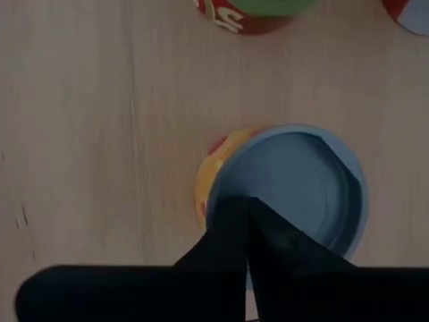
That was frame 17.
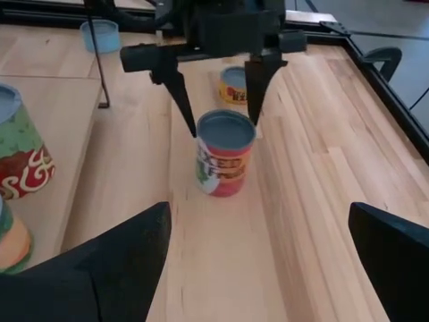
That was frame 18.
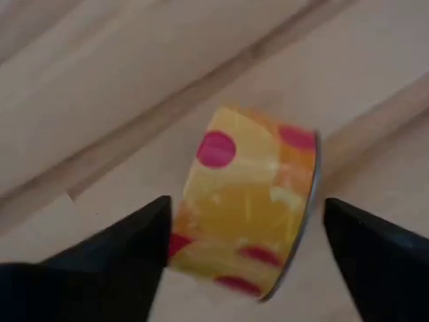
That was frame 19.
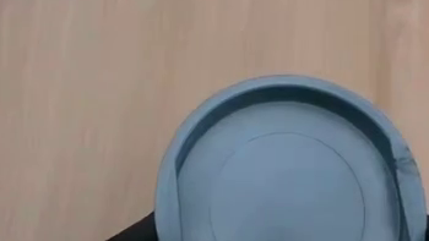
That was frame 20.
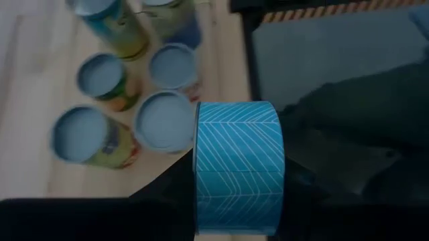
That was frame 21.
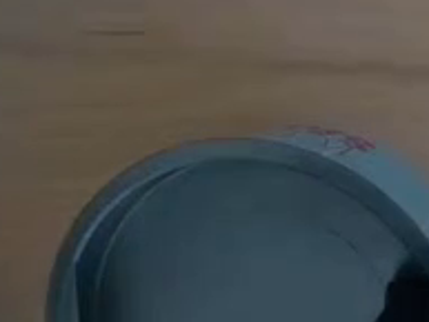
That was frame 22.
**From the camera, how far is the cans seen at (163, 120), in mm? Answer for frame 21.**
231

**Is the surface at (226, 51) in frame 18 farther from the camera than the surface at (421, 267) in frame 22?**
yes

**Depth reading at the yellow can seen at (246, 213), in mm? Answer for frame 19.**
80

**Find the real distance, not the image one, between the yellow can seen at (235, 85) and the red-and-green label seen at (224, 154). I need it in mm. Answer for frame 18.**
197

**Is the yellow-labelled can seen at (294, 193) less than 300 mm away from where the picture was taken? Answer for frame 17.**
yes

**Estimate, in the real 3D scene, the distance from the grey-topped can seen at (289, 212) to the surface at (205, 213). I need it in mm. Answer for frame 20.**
21

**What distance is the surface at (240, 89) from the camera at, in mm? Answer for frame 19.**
121

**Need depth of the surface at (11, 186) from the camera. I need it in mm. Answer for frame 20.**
230

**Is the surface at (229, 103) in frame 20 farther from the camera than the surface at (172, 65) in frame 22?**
no

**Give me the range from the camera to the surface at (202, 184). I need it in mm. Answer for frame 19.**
82

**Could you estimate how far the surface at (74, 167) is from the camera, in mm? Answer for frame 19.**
133

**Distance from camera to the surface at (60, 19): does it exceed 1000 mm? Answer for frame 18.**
no

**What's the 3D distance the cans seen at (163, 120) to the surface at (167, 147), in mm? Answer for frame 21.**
32

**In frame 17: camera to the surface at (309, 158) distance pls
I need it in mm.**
123

